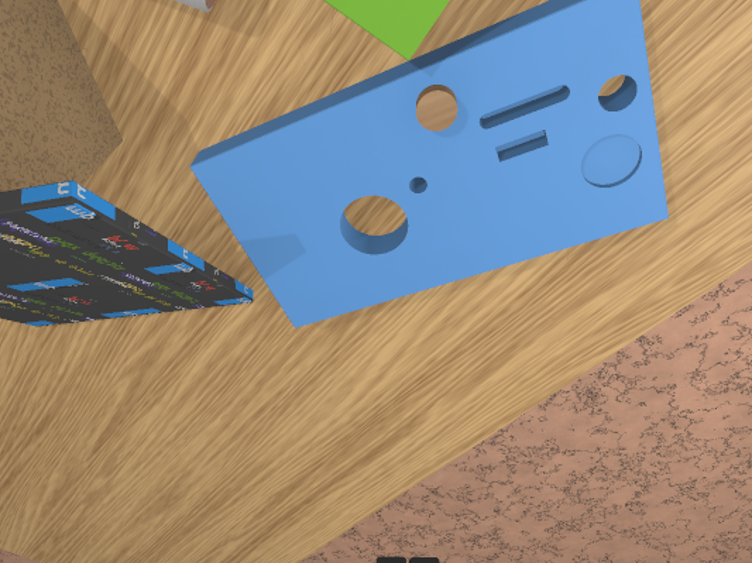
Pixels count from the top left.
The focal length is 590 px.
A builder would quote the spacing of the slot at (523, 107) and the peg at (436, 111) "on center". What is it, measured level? 1.4 inches
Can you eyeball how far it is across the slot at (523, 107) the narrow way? 0.3 inches
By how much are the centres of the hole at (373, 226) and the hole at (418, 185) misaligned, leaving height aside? 1.2 inches
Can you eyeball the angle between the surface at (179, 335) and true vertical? 90 degrees
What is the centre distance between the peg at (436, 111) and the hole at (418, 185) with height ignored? 1.5 inches
